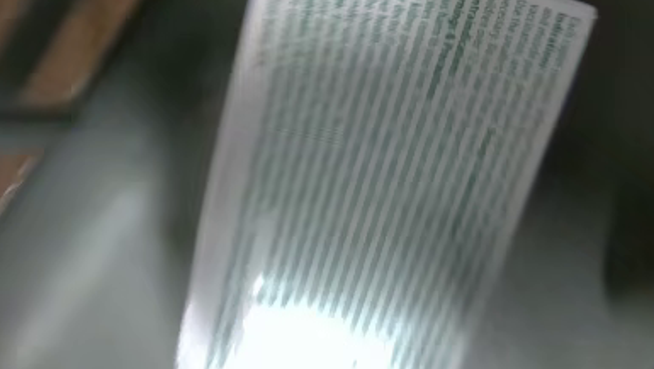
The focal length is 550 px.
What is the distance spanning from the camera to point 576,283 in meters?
0.112

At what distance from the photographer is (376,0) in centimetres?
10.8

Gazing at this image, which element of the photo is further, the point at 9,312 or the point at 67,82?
the point at 9,312

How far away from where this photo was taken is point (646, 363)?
0.367 ft

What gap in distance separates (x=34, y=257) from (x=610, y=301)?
0.126 m

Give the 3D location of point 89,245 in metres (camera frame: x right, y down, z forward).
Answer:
(-0.053, 0.014, 0.125)

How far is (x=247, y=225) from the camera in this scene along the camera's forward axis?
11.8 centimetres

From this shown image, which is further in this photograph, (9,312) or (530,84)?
(9,312)

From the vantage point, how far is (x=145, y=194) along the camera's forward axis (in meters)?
0.122

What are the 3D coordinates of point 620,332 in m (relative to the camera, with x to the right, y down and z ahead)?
(0.062, 0.031, 0.112)

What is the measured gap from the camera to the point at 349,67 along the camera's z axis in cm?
11.1

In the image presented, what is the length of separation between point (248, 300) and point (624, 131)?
0.084 m

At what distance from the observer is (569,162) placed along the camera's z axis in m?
0.109

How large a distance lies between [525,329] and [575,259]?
18 mm

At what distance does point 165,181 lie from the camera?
0.397 feet

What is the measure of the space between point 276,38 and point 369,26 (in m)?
0.019

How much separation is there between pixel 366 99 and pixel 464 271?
0.041 m

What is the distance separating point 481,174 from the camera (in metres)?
0.111

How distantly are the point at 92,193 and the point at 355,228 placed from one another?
0.190 feet

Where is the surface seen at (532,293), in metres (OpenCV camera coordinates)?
(0.044, 0.023, 0.114)
